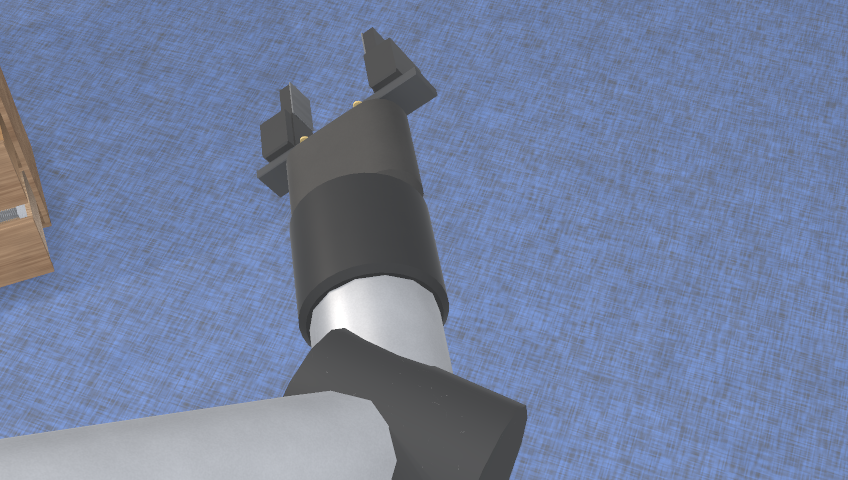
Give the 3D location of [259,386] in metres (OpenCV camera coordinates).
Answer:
(-0.253, 0.226, 1.868)

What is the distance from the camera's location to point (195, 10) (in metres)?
2.38

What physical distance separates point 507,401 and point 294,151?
0.20 metres

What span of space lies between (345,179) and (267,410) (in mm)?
149

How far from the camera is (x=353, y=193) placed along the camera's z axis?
538 millimetres

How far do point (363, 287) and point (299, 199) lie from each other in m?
0.09

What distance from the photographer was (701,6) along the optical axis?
238.7 cm

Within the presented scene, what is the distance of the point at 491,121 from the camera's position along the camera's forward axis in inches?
86.69

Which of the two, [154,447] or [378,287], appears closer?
[154,447]

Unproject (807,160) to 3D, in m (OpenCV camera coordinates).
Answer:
(0.678, -0.141, 2.145)

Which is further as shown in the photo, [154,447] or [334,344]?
[334,344]

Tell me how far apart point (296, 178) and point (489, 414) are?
0.631ft

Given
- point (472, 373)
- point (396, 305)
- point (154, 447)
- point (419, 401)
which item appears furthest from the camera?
point (472, 373)

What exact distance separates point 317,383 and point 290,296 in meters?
1.52

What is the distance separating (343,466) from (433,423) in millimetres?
40

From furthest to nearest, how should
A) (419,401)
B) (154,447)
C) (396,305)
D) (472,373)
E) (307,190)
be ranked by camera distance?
(472,373) > (307,190) > (396,305) > (419,401) > (154,447)

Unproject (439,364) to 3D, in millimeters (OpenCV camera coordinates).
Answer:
(6, 50, 488)

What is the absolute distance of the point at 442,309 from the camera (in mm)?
530

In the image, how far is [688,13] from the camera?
2375 millimetres

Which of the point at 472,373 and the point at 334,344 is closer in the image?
the point at 334,344

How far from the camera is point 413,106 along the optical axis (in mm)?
609

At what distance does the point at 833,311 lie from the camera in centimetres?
195.1

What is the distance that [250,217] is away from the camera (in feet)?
6.79
